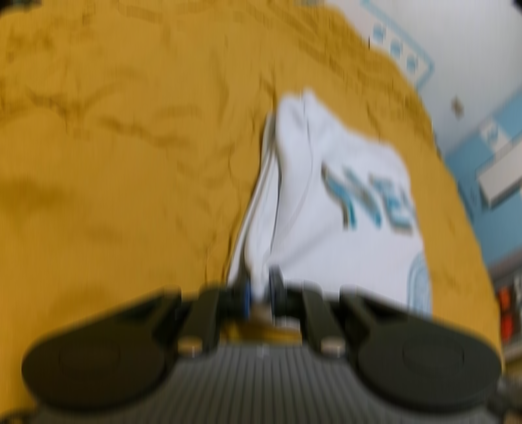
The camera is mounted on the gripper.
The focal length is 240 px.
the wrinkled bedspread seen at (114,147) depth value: 15.6 cm
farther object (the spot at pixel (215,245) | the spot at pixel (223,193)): The spot at pixel (223,193)
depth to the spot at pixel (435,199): 52.3 cm
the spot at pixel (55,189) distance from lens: 11.1 cm
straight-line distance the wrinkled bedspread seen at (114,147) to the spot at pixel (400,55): 208.0 cm
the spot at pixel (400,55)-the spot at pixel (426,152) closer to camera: The spot at pixel (426,152)
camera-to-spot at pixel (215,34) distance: 39.0 cm
